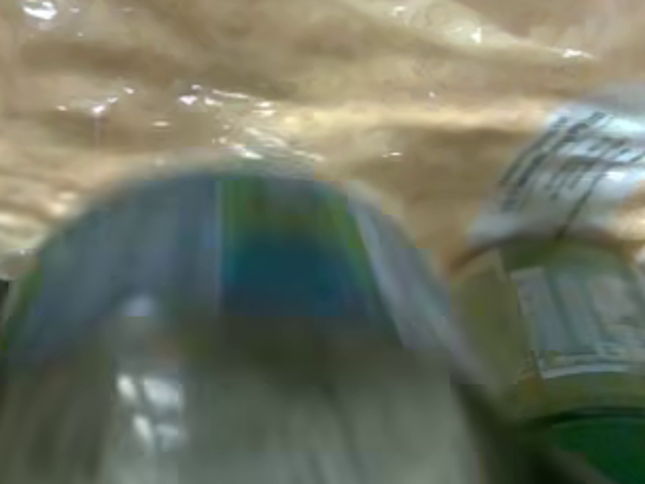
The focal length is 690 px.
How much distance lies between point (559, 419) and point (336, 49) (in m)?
0.089

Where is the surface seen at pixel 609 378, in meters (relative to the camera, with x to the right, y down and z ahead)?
(0.060, 0.029, 0.155)

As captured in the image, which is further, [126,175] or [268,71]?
[126,175]

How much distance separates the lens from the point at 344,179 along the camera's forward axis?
167 millimetres

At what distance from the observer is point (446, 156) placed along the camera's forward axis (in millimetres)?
165

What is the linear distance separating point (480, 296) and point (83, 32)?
0.377 feet

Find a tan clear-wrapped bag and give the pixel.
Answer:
(268, 32)

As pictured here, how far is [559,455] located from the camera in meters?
0.089

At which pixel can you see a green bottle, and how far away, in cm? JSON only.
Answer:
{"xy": [609, 395], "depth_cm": 15.2}

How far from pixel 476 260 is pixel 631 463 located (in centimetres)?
6.5

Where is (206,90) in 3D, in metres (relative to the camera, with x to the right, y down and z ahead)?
(-0.026, -0.034, 0.150)

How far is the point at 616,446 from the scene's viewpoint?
0.144 m

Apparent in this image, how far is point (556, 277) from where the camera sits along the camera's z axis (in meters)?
0.179

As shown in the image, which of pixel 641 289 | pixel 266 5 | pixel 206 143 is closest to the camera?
pixel 266 5

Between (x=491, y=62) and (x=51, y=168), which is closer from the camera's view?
(x=491, y=62)

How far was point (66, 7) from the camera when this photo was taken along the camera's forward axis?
0.132 m

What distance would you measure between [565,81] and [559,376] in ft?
0.206

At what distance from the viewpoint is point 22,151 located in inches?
6.26

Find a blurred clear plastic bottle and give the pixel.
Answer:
[228, 370]

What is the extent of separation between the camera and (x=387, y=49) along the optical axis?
0.142 meters
